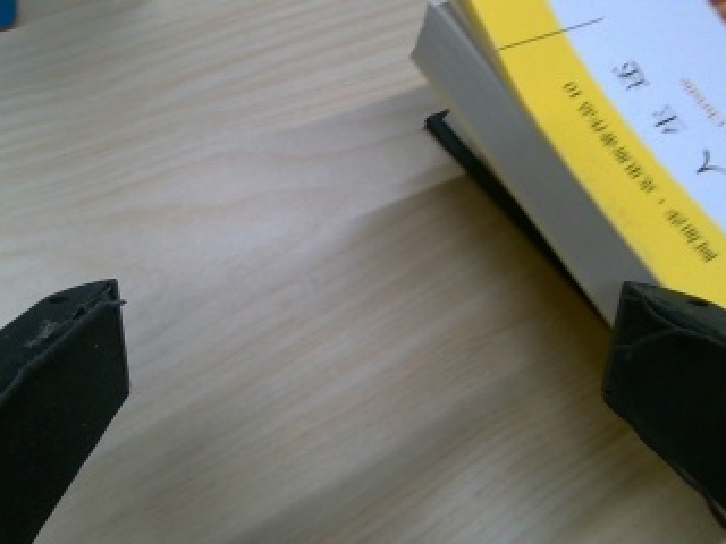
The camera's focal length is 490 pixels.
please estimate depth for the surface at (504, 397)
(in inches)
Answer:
5.2
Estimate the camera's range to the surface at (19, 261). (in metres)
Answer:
0.120
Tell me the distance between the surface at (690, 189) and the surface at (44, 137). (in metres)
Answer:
0.166
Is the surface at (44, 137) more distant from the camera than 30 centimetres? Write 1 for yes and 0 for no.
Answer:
0
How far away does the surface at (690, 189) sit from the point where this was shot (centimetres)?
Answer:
10.7
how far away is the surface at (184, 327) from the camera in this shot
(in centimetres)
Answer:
12.3
